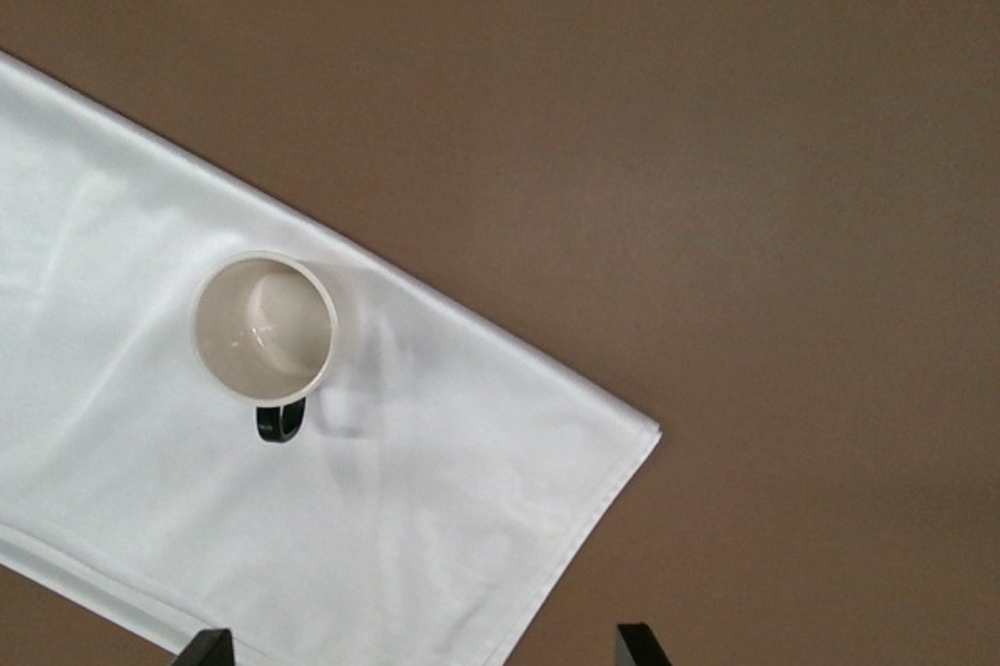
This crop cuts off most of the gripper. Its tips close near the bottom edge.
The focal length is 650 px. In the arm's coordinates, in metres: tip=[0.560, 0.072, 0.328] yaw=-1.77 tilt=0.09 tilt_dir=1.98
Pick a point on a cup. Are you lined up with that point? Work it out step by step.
Cup: pixel (262, 314)
Spot straight below the gripper: (481, 407)
Error right in the image ≈ -0.162 m
Error up in the image ≈ 0.071 m
Image right, in the arm's axes = (cos(yaw), sin(yaw)) = (cos(-1.77), sin(-1.77)) = (-0.198, -0.980)
Image up, in the arm's axes = (-sin(yaw), cos(yaw)) = (0.980, -0.198)
Move = error right · image right + error up · image up = -0.162 · (-0.198, -0.980) + 0.071 · (0.980, -0.198) = (0.102, 0.145) m
Goal = tip + move = (0.560, 0.072) + (0.102, 0.145) = (0.662, 0.217) m
Distance to move = √(0.102² + 0.145²) = 0.177 m
Lined up (within 0.02 m)? 0.177 ≥ 0.02, so no
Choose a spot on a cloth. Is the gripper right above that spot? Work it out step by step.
Cloth: pixel (378, 555)
Spot straight below the gripper: (481, 407)
Error right in the image ≈ -0.082 m
Error up in the image ≈ -0.118 m
Image right, in the arm's axes = (cos(yaw), sin(yaw)) = (cos(-1.77), sin(-1.77)) = (-0.198, -0.980)
Image up, in the arm's axes = (-sin(yaw), cos(yaw)) = (0.980, -0.198)
Move = error right · image right + error up · image up = -0.082 · (-0.198, -0.980) + (-0.118) · (0.980, -0.198) = (-0.099, 0.104) m
Goal = tip + move = (0.560, 0.072) + (-0.099, 0.104) = (0.461, 0.176) m
Distance to move = √((-0.099)² + 0.104²) = 0.144 m
Lined up (within 0.02 m)? 0.144 ≥ 0.02, so no
